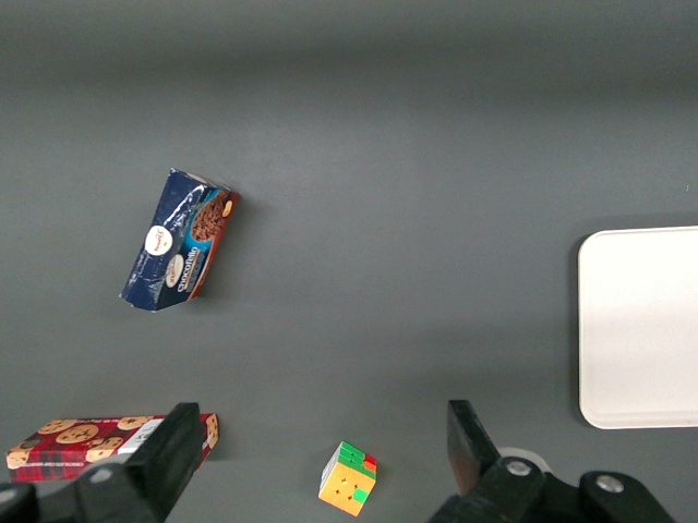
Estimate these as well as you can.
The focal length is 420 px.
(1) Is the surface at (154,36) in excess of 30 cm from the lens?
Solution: Yep.
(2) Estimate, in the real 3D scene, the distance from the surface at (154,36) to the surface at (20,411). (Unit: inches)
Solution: 21.9 in.
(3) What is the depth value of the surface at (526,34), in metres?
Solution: 0.535 m.
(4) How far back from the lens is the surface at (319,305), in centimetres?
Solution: 57.4 cm.
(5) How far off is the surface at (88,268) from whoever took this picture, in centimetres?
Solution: 58.4 cm.
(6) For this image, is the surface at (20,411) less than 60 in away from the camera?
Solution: Yep.
